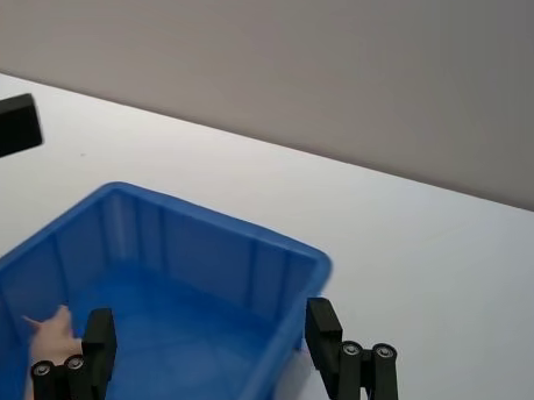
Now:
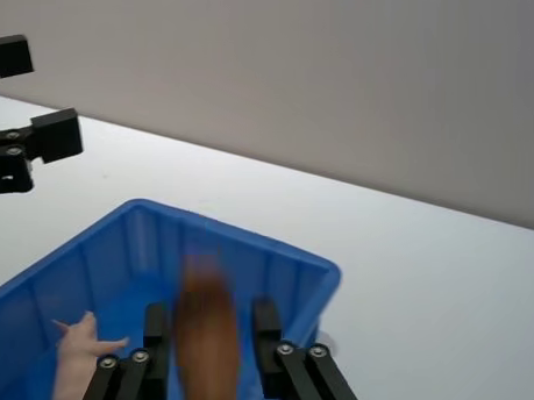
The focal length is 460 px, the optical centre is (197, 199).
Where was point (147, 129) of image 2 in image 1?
[128, 104]
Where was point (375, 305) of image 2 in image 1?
[366, 292]
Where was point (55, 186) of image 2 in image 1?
[30, 166]
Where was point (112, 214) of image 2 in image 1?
[86, 200]
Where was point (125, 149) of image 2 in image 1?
[104, 125]
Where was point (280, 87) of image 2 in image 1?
[268, 59]
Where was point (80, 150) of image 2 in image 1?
[40, 142]
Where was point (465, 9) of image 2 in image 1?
out of view
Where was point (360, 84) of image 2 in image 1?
[352, 56]
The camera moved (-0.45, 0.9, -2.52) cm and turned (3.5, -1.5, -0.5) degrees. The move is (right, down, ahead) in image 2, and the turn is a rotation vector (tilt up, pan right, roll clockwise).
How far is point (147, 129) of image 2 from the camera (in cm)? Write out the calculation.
Match in image 1: (128, 104)
Lens distortion: small
Without the rotation = (128, 104) rotated by (-3.5, 1.5, 0.5) degrees = (142, 133)
Parallax in x = 142 - 147 = -5 px, too small to triangulate
Depth ≈ 68.2 cm
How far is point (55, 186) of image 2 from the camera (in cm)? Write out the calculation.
Match in image 1: (30, 166)
Lens distortion: small
Without the rotation = (30, 166) rotated by (-3.5, 1.5, 0.5) degrees = (44, 193)
Parallax in x = 44 - 55 = -11 px
Pixels from centre = 44 - 197 = -153 px
Depth = (focal length · move right - pixels from centre · move ahead) / parallax = (460 · (-0.45) - (-153) · (-2.52)) / (-11) = (-207 - 385.56) / (-11) = -592.56 / (-11) = 53.9 cm
